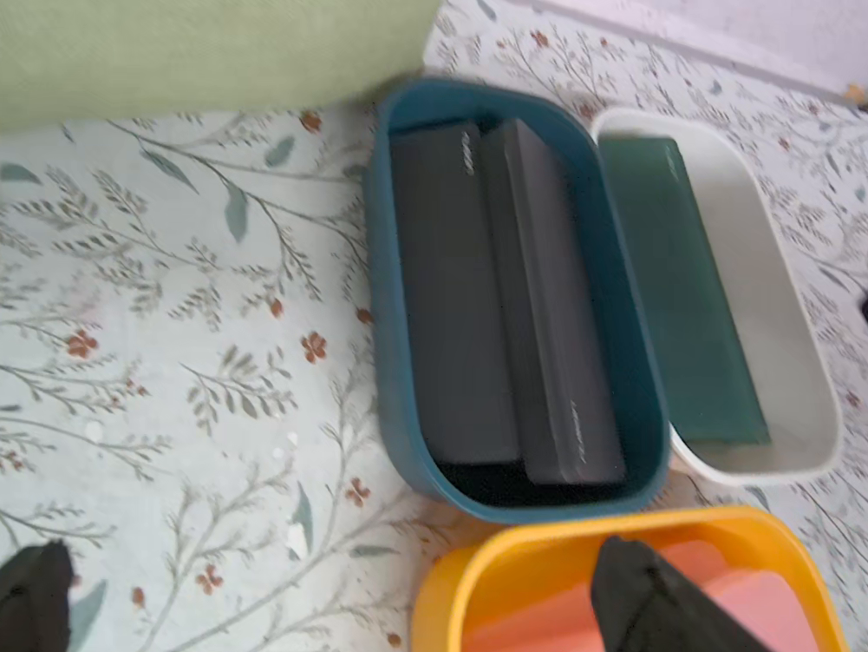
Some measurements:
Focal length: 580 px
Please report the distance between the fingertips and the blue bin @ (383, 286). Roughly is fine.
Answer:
About 23 cm.
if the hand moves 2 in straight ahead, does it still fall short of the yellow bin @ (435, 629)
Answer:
Yes
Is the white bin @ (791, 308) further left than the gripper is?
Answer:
No
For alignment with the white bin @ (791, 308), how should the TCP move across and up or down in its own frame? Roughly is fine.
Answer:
31 cm right, then 13 cm down.
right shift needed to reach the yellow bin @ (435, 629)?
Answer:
Yes
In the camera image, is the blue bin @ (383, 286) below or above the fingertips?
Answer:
Above.
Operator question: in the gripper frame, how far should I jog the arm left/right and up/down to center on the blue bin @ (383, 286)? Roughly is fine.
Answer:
2 cm right, then 7 cm down.
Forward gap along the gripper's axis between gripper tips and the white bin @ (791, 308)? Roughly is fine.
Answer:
About 28 cm.
